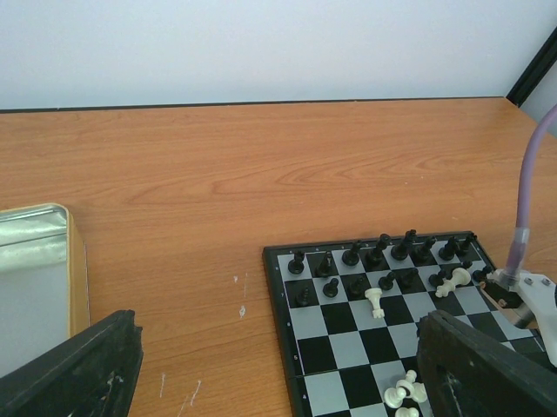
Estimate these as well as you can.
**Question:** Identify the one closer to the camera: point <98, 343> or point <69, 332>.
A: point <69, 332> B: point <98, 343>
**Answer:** B

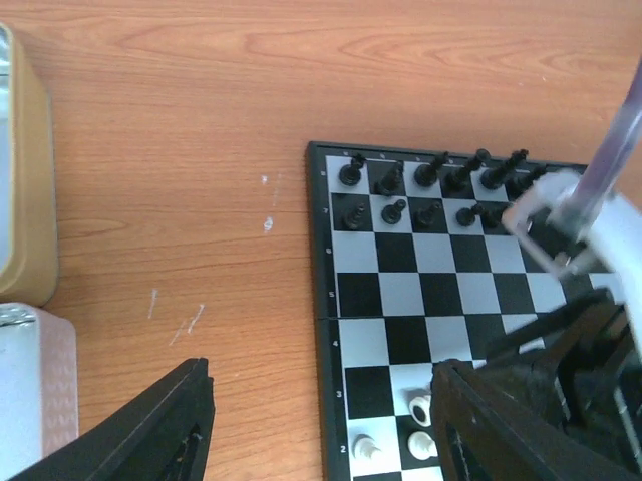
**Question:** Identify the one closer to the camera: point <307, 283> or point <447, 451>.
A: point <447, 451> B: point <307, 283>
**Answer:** A

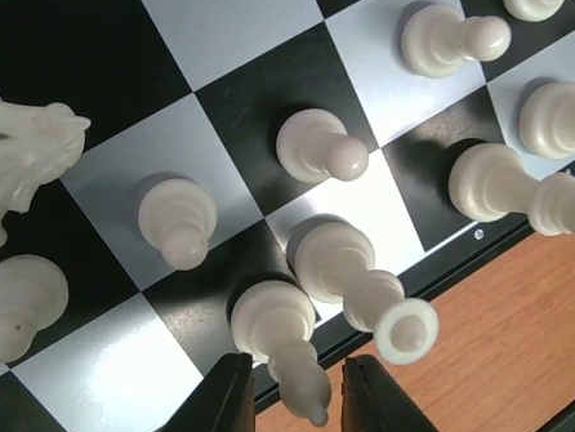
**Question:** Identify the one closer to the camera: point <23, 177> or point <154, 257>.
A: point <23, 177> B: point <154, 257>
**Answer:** A

